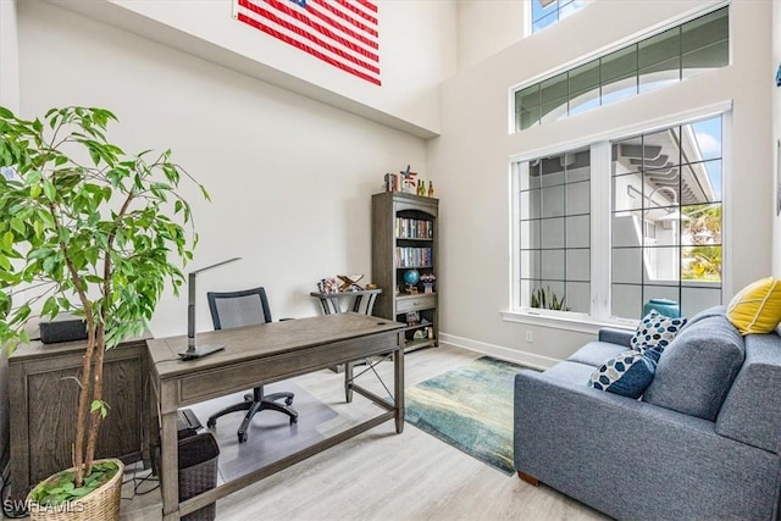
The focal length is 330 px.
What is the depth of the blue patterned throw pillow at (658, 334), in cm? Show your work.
Opposite edges: (631, 348), (686, 319)
True size ~ 41.2 cm
Apparent size = sqrt((686 - 631)**2 + (348 - 319)**2) = 62 px
Distance = focal length * true size / apparent size = 330 * 41.2 / 62 = 219.3 cm
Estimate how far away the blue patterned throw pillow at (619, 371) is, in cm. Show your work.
Opposite edges: (590, 377), (654, 377)
True size ~ 30.0 cm
Apparent size = 654 - 590 = 64 px
Distance = focal length * true size / apparent size = 330 * 30.0 / 64 = 154.7 cm
